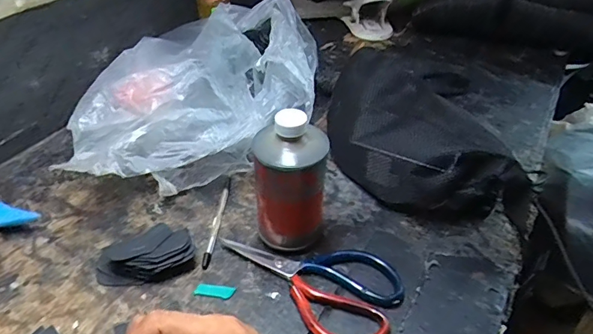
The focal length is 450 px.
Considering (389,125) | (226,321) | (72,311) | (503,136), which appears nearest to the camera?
(226,321)

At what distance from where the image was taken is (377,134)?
561 millimetres

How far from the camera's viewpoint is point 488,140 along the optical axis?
1.626 ft

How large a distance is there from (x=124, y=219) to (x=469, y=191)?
396mm

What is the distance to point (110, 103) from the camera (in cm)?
47.5

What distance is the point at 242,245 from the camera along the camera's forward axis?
19.60 inches

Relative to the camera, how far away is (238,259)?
1.598 feet

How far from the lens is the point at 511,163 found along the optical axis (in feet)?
1.541

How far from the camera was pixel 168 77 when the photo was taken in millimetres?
484

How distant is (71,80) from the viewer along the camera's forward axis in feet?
2.304

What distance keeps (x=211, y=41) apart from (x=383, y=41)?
1.472ft

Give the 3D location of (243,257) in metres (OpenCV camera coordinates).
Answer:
(-0.056, 0.097, 0.487)

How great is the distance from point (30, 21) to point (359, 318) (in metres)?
0.567

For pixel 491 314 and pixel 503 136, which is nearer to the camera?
pixel 491 314

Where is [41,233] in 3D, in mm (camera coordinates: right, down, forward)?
(-287, 75, 511)

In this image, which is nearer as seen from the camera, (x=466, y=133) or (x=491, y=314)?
(x=491, y=314)

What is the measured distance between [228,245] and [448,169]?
257 millimetres

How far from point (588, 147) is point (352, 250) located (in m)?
0.705

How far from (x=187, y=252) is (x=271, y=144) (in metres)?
0.146

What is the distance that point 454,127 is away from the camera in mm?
511

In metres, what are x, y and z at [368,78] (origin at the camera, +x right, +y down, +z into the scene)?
(0.099, -0.121, 0.627)

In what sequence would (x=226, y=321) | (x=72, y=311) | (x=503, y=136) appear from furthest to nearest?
(x=503, y=136), (x=72, y=311), (x=226, y=321)

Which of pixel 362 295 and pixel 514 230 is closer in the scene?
pixel 362 295
